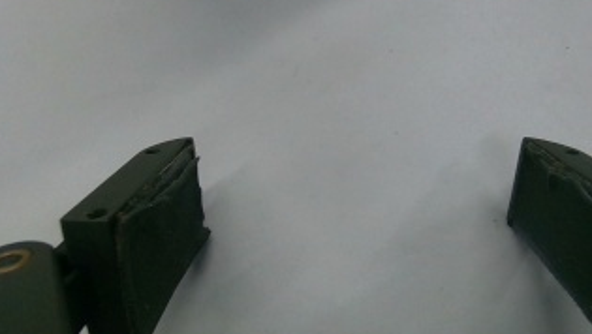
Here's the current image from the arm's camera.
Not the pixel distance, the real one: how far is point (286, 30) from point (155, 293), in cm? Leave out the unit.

9.1

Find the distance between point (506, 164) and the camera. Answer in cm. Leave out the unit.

10.6

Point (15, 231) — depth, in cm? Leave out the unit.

11.0

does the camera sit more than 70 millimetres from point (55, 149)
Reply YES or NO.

YES

